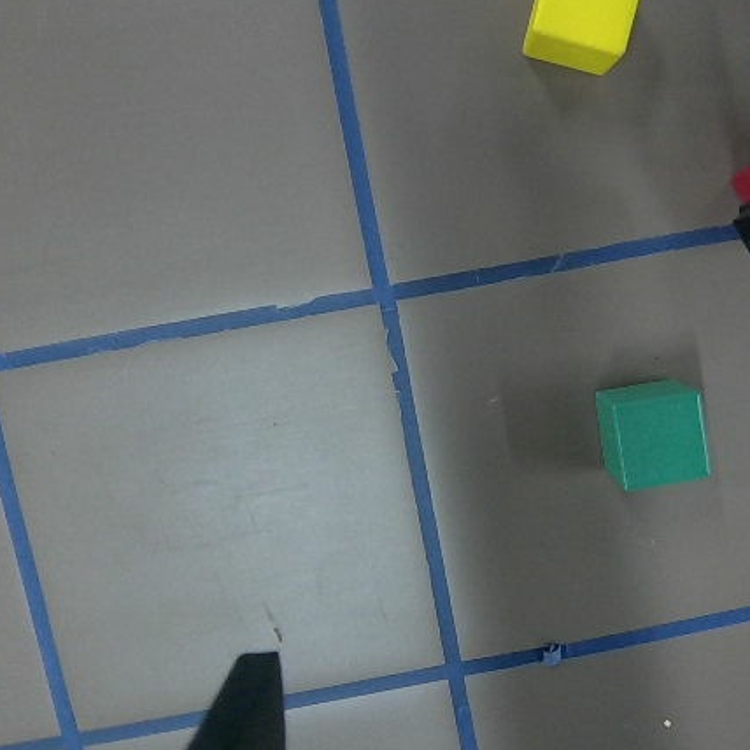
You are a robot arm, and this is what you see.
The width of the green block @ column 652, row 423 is 0.06 m.
